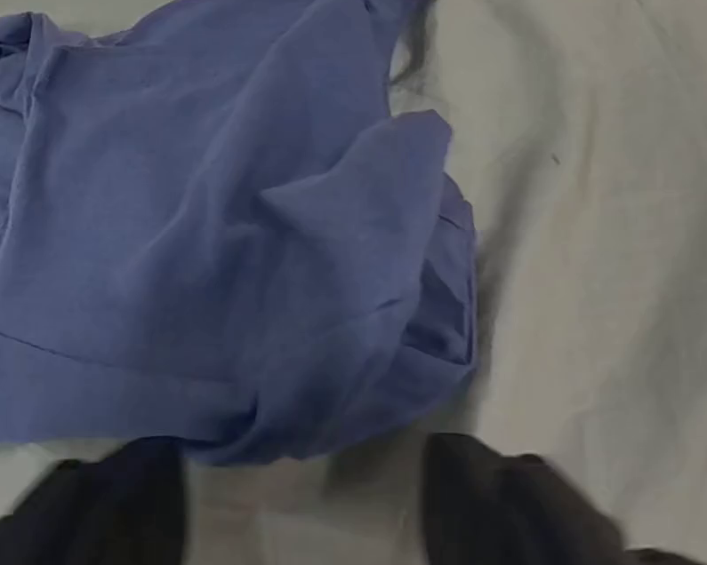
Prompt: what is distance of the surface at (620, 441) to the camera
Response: 5.4 inches

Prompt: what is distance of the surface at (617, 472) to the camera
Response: 5.2 inches

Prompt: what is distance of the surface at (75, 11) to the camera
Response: 12.5 inches

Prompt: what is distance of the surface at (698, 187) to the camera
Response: 7.0 inches

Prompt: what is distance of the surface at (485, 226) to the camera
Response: 7.0 inches

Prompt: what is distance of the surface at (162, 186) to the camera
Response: 8.9 inches

